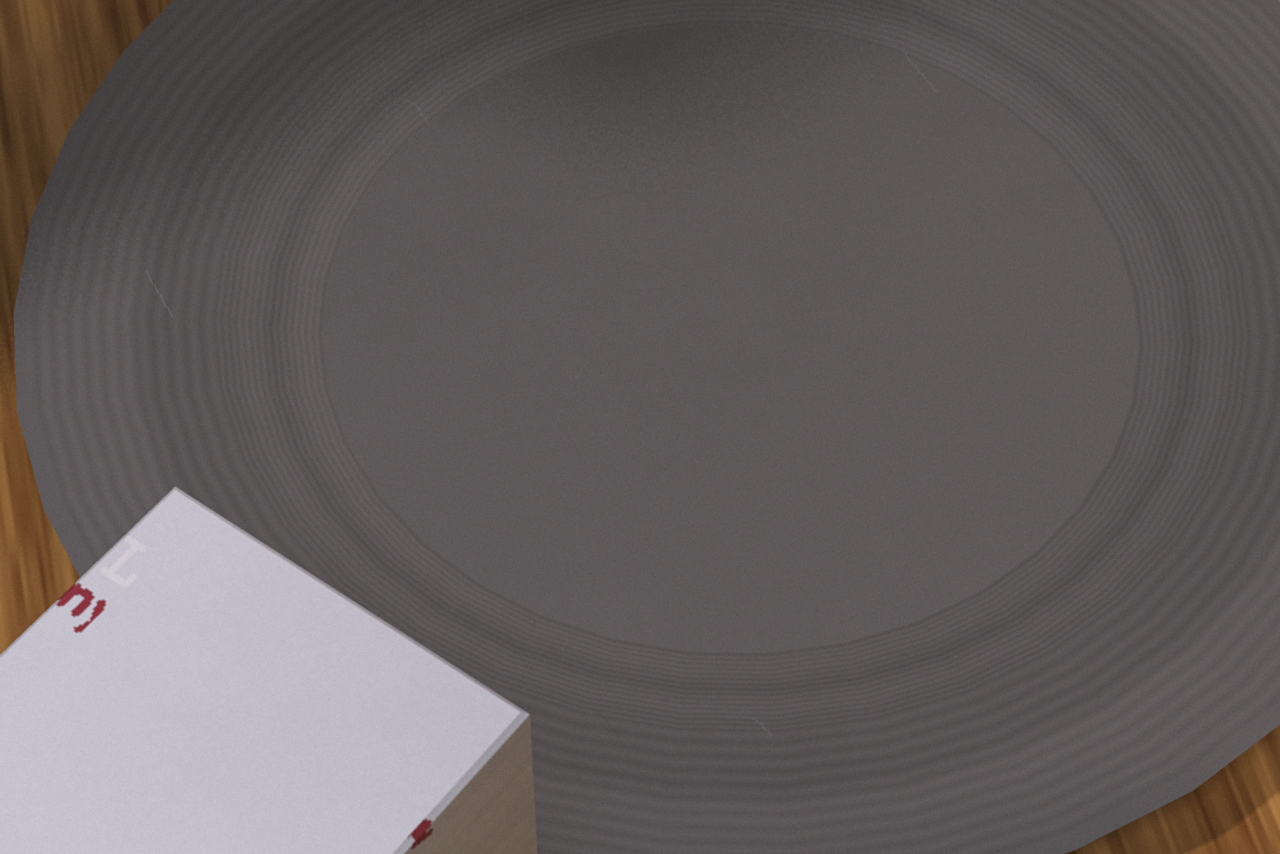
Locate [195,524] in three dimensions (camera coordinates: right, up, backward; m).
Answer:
(-0.057, -0.012, -0.396)

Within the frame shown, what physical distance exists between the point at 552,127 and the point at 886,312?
0.258 feet

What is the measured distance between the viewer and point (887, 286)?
1.908 feet

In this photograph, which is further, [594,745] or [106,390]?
[106,390]

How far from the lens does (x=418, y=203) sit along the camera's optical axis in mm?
594

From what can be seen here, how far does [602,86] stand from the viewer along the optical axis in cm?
61.3

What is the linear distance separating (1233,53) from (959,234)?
6.9 cm

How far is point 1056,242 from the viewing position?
0.588 metres

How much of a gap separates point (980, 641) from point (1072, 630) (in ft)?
0.052

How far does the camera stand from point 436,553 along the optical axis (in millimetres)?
544

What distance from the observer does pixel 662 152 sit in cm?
60.2

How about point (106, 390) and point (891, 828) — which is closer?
point (891, 828)

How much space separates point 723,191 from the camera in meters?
0.596

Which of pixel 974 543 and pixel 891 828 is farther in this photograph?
pixel 974 543

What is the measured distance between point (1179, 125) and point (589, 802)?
189 millimetres

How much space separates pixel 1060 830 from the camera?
49.8 cm

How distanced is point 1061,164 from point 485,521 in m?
0.139

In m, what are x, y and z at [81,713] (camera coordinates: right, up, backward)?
(-0.068, -0.035, -0.379)

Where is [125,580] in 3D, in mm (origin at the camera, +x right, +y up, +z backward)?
(-65, -19, -391)

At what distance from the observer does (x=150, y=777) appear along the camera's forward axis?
373mm

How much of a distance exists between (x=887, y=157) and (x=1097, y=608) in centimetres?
11.4
